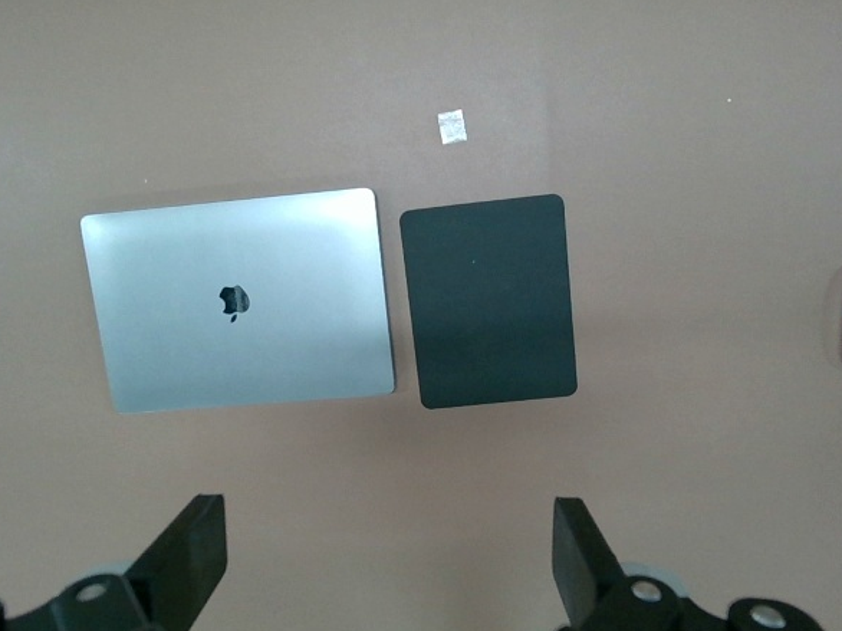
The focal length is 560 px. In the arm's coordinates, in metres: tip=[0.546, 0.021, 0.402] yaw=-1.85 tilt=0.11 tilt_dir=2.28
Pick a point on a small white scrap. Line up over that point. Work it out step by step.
Small white scrap: pixel (451, 121)
Spot straight below the gripper: (438, 289)
Error right in the picture ≈ 0.016 m
Error up in the picture ≈ 0.164 m
Picture right, in the arm's axes = (cos(yaw), sin(yaw)) = (cos(-1.85), sin(-1.85)) = (-0.276, -0.961)
Picture up, in the arm's axes = (-sin(yaw), cos(yaw)) = (0.961, -0.276)
Move = error right × picture right + error up × picture up = 0.016 × (-0.276, -0.961) + 0.164 × (0.961, -0.276) = (0.153, -0.061) m
New position = tip + move = (0.546, 0.021) + (0.153, -0.061) = (0.699, -0.040) m
Distance to move = √(0.153² + (-0.061)²) = 0.165 m
Already lined up (within 0.02 m)? 0.165 ≥ 0.02, so no
